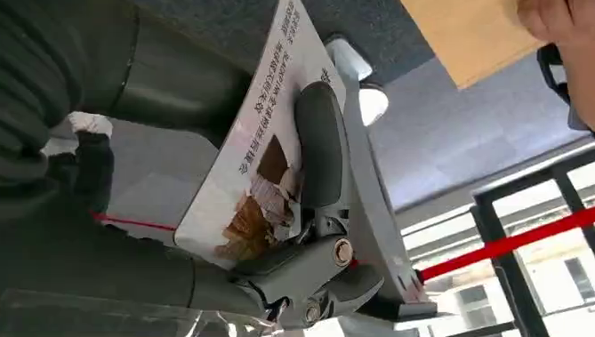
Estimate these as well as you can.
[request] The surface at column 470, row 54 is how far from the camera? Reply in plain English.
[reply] The surface at column 470, row 54 is at a depth of 515 mm.
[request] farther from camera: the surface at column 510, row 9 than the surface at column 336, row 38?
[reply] no
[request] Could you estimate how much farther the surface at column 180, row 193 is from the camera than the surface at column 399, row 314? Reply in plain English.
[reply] How much farther the surface at column 180, row 193 is than the surface at column 399, row 314 from the camera: 1016 mm.
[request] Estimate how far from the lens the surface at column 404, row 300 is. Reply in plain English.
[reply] The distance from the camera to the surface at column 404, row 300 comes out to 992 mm.
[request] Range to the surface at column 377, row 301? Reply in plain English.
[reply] The distance between the lens and the surface at column 377, row 301 is 1006 mm.
